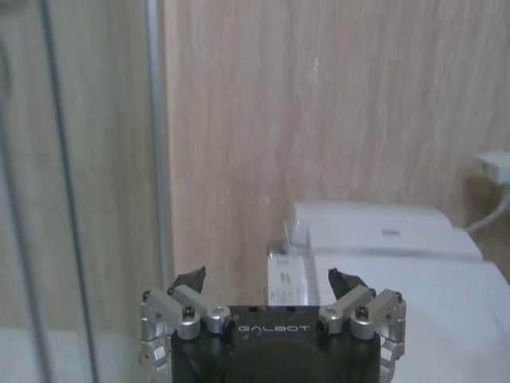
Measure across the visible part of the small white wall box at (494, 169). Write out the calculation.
Actual span ≈ 8.2 cm
Opposite edges: (494, 152), (494, 182)
Span in pixels = 182 - 152 = 30 px
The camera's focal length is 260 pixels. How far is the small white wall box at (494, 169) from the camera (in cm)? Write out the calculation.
Distance = focal length * actual span / span in pixels = 260 * 8.2 / 30 = 71.1 cm
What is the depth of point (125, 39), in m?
0.626
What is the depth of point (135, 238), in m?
0.728
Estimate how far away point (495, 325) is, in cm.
44.9
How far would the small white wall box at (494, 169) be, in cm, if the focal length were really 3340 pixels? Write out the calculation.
Distance = focal length * actual span / span in pixels = 3340 * 8.2 / 30 = 912.9 cm
